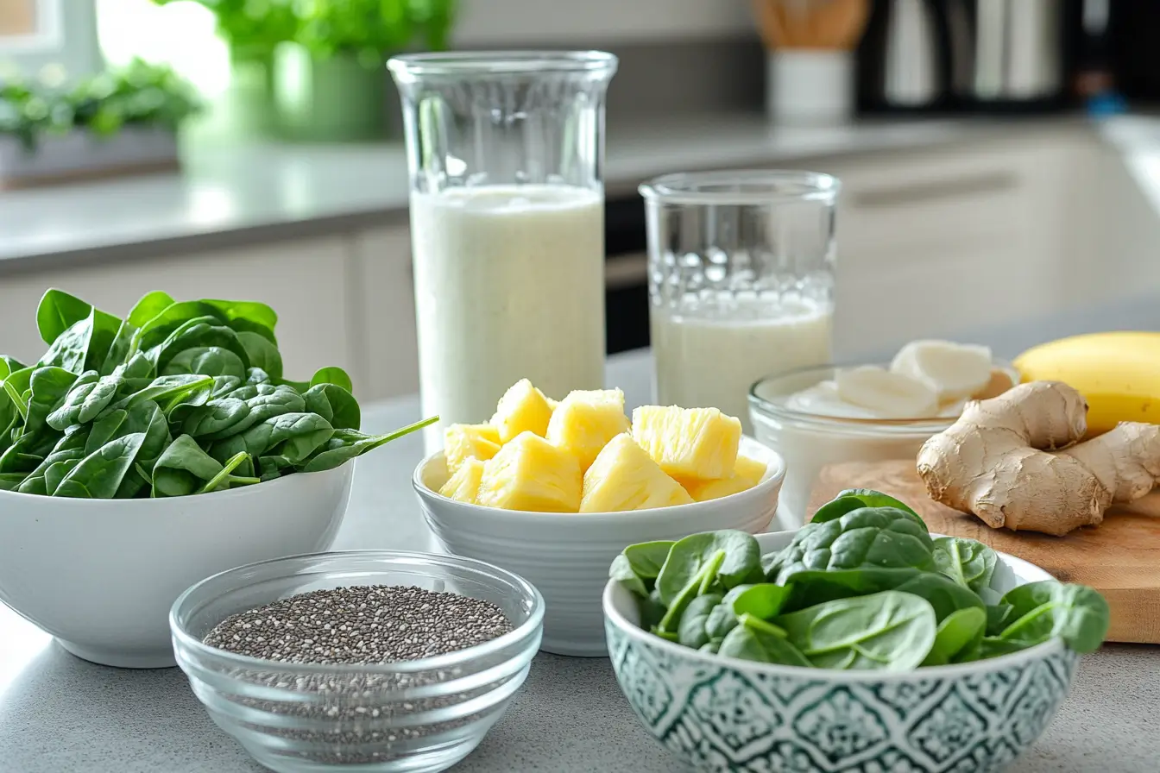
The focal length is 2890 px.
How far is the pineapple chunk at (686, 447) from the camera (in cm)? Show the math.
Edge pixels: (631, 433), (739, 439)
True size ≈ 3.8 cm
Size in pixels = √((739 - 631)² + (439 - 433)²) = 108 px
Distance from the camera = focal length · true size / size in pixels = 2890 · 3.8 / 108 = 101.7 cm
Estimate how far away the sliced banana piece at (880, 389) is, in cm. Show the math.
Edge pixels: (834, 376), (937, 410)
True size ≈ 4.4 cm
Size in pixels = √((937 - 834)² + (410 - 376)²) = 108 px
Distance from the camera = focal length · true size / size in pixels = 2890 · 4.4 / 108 = 117.7 cm
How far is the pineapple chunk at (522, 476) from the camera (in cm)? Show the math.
Edge pixels: (481, 476), (583, 476)
True size ≈ 3.6 cm
Size in pixels = 583 - 481 = 102 px
Distance from the camera = focal length · true size / size in pixels = 2890 · 3.6 / 102 = 102.0 cm
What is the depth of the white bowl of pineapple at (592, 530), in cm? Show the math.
Edge pixels: (542, 647), (780, 459)
True size ≈ 10.7 cm
Size in pixels = √((780 - 542)² + (647 - 459)²) = 303 px
Distance from the camera = focal length · true size / size in pixels = 2890 · 10.7 / 303 = 102.1 cm
